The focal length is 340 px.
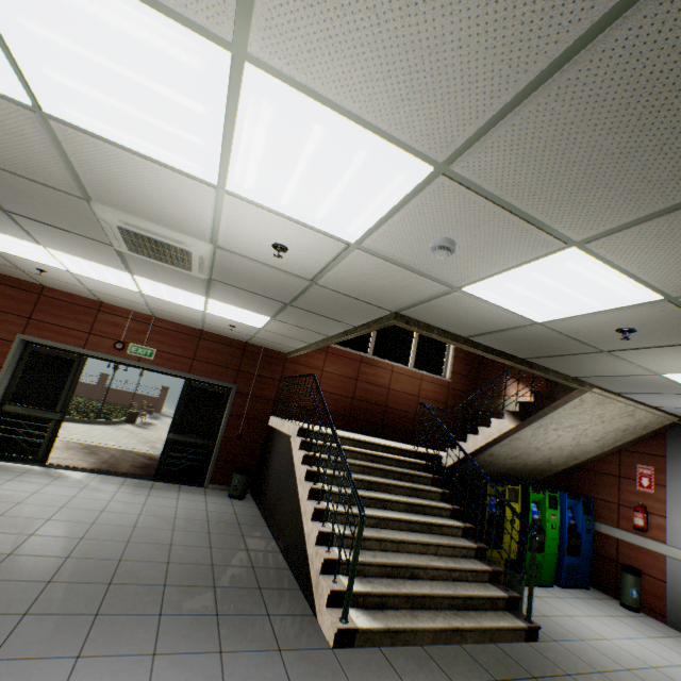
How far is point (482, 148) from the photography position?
1518 millimetres

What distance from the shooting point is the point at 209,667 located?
2.59m

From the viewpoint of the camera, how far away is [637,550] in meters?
6.00

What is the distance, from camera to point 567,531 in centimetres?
629

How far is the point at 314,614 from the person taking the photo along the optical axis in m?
3.58

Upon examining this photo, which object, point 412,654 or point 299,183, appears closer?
point 299,183

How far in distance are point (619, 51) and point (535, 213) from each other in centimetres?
82

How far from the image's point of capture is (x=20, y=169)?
2564 millimetres

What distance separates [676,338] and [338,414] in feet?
22.2

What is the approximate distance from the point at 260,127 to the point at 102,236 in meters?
2.78

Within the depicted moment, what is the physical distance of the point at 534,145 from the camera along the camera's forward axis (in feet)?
4.75

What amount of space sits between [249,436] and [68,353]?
404 centimetres

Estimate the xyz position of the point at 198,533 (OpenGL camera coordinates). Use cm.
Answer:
(-206, -280, -495)

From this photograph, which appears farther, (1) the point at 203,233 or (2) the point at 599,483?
(2) the point at 599,483

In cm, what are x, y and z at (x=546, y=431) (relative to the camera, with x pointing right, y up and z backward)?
(364, -161, -602)

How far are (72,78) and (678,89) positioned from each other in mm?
2493

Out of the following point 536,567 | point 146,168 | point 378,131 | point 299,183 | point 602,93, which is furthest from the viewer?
point 536,567

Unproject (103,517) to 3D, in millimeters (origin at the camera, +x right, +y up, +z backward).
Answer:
(-3322, -2486, -4777)

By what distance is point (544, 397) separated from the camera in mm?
5496

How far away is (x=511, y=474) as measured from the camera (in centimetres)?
743

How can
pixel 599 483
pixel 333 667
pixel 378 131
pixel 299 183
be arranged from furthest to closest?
1. pixel 599 483
2. pixel 333 667
3. pixel 299 183
4. pixel 378 131

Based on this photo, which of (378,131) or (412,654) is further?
(412,654)

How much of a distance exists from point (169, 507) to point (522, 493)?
6188 millimetres
